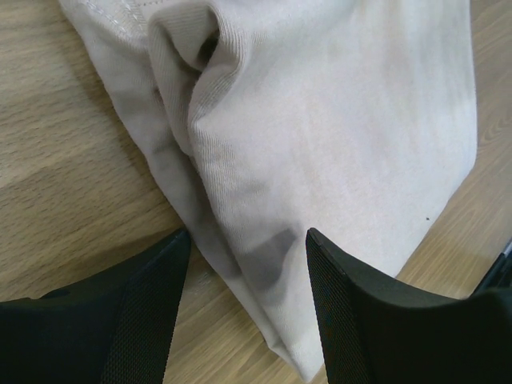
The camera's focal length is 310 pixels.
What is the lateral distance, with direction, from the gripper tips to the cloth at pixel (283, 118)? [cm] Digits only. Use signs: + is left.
-1.8

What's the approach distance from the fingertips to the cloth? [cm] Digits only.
3.9

